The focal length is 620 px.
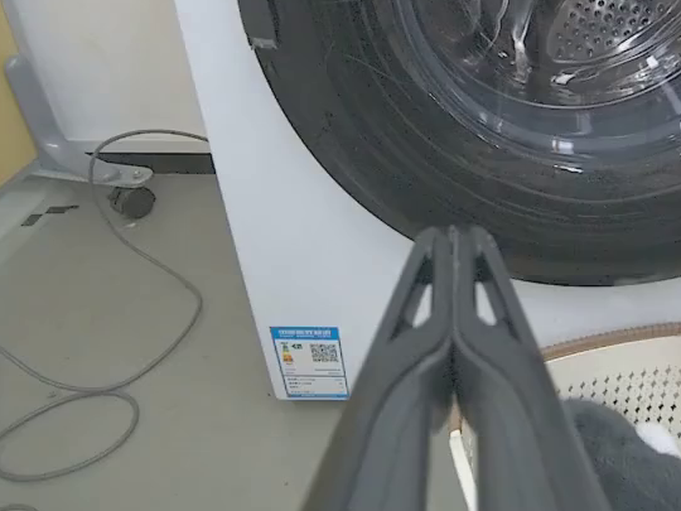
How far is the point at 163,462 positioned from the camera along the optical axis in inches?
28.50

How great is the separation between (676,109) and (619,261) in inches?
5.23

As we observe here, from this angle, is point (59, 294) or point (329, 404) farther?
point (59, 294)

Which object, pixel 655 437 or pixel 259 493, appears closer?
pixel 655 437

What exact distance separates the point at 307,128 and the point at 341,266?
0.159 meters

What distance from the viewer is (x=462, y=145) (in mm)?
470

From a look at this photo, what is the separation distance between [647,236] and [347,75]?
0.869ft

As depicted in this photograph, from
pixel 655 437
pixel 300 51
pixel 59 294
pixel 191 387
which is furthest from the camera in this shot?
pixel 59 294

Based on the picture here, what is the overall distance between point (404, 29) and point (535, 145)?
0.143 metres

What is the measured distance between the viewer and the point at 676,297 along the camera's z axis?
1.749 ft

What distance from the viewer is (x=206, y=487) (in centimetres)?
68.8

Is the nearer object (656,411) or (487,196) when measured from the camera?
(487,196)

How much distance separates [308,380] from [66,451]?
283 millimetres

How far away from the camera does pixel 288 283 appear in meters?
0.603

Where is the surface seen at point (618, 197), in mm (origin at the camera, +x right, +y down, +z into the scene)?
(216, -44, 455)

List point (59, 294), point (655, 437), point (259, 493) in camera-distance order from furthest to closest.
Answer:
1. point (59, 294)
2. point (259, 493)
3. point (655, 437)

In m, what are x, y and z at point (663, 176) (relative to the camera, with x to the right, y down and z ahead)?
(0.250, -0.061, 0.444)

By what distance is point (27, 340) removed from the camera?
3.005ft

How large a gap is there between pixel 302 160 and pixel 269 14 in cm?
13.4

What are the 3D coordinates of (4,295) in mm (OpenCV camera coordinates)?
(-480, 56, 1007)

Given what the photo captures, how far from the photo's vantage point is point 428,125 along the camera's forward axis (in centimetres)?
46.2

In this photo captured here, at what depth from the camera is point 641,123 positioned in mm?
465

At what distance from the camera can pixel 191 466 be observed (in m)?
0.714
